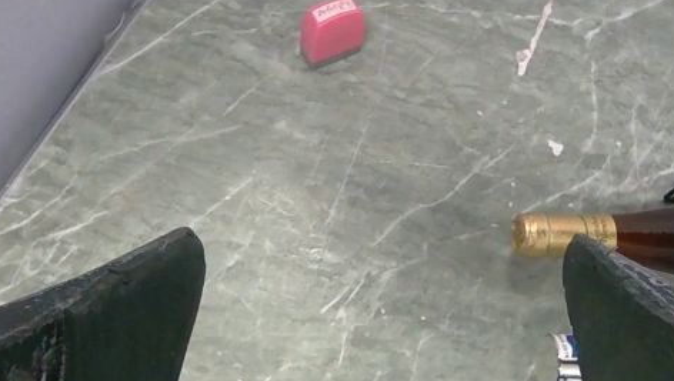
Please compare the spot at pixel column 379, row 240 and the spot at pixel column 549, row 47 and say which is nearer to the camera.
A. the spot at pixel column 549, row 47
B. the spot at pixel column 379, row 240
B
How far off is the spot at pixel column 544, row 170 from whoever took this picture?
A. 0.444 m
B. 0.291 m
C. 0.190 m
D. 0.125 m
A
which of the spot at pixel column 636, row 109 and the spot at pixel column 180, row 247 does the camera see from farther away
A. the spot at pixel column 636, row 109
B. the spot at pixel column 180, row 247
A
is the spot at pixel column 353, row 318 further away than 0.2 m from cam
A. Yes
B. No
A
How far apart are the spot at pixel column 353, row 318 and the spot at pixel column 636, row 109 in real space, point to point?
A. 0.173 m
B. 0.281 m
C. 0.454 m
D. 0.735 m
B
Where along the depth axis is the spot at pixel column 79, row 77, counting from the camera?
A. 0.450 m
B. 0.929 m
A
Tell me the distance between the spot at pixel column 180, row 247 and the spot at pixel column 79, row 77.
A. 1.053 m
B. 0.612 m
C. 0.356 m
C
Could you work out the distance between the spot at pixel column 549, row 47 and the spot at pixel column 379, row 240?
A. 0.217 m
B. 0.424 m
A
